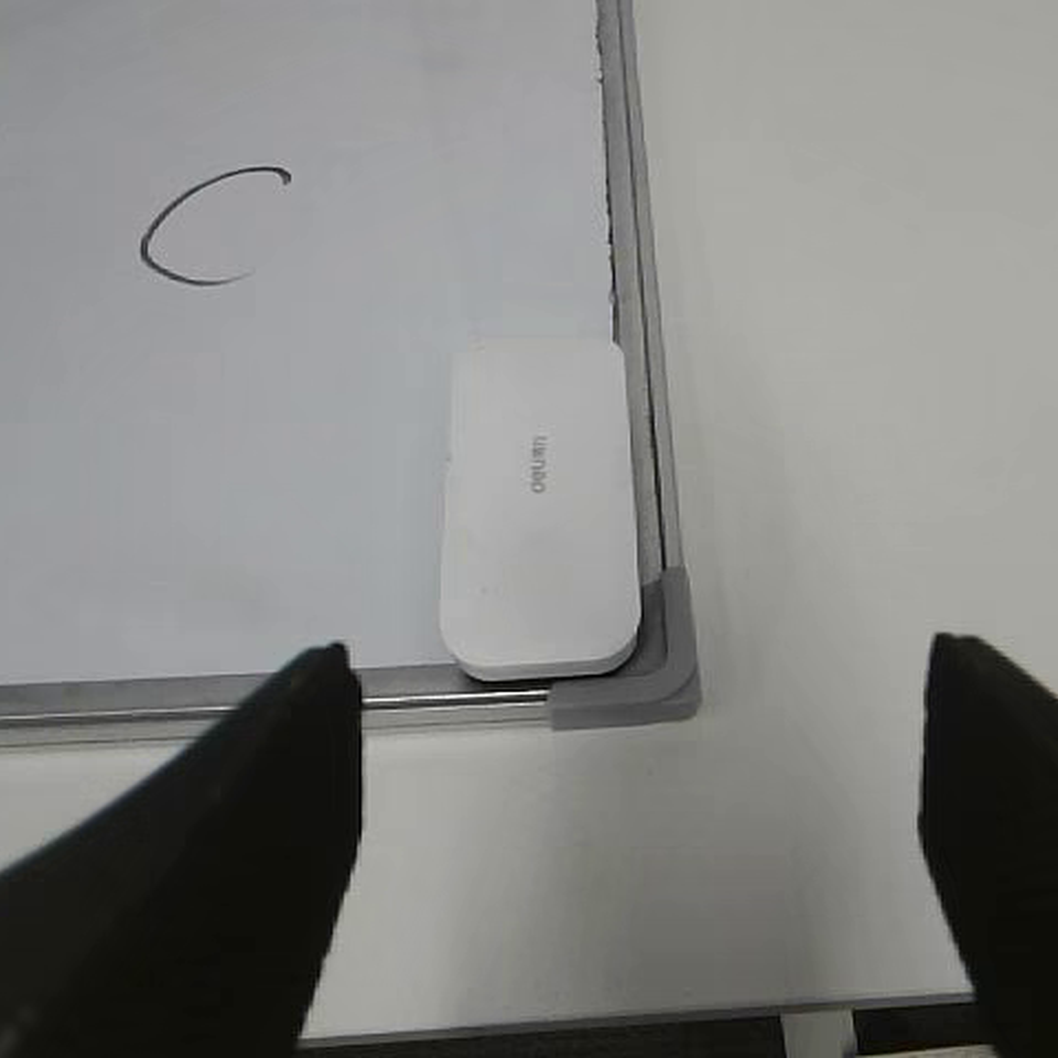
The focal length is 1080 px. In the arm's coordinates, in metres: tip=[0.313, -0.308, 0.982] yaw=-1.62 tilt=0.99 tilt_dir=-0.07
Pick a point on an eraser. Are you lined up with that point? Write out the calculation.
Eraser: pixel (536, 508)
Where the gripper would land, going straight down: (606, 989)
Gap right in the picture ≈ -0.025 m
Gap up in the picture ≈ 0.153 m
Picture right, in the arm's axes = (cos(yaw), sin(yaw)) = (cos(-1.62), sin(-1.62)) = (-0.049, -0.999)
Picture up, in the arm's axes = (-sin(yaw), cos(yaw)) = (0.999, -0.049)
Move = gap right · picture right + gap up · picture up = -0.025 · (-0.049, -0.999) + 0.153 · (0.999, -0.049) = (0.154, 0.017) m
New position = tip + move = (0.313, -0.308) + (0.154, 0.017) = (0.467, -0.291) m
Length of the move = √(0.154² + 0.017²) = 0.155 m
Lined up (within 0.02 m)? 0.155 ≥ 0.02, so no
